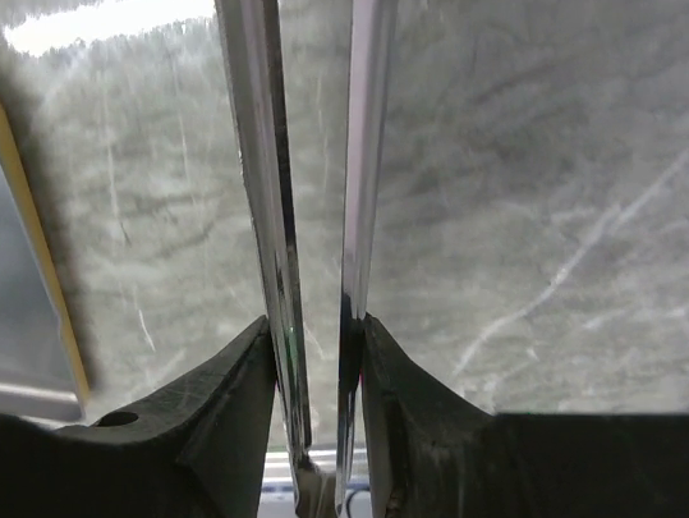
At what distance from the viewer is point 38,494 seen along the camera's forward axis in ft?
0.129

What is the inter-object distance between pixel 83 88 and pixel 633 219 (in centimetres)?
16.6

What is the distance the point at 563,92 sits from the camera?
12.8 centimetres

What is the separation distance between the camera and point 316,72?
0.125 meters

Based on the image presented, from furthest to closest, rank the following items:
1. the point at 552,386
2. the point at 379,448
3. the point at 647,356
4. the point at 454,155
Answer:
the point at 552,386 → the point at 647,356 → the point at 454,155 → the point at 379,448

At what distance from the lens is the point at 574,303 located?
0.640 ft

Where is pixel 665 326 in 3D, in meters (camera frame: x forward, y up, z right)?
(0.206, -0.028, 0.131)

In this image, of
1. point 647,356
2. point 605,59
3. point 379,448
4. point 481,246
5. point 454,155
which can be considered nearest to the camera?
point 379,448

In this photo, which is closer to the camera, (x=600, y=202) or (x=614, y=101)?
(x=614, y=101)

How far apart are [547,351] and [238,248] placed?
142mm

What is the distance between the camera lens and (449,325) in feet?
0.679

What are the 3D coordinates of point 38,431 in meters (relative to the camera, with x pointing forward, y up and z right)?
(0.039, -0.014, -0.024)

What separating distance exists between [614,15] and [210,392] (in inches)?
4.66

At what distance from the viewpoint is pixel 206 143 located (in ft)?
0.463

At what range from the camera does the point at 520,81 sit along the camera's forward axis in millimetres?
126

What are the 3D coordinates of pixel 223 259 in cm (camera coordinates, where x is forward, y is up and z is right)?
(17.8, 0.0, -4.3)

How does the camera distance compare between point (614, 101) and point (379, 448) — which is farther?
point (614, 101)

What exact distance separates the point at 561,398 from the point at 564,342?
0.184 ft

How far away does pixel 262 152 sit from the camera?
0.098m

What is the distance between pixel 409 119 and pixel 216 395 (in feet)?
0.285

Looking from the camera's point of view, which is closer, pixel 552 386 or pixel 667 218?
pixel 667 218

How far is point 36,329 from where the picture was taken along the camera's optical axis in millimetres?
214

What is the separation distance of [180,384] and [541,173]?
0.375 feet
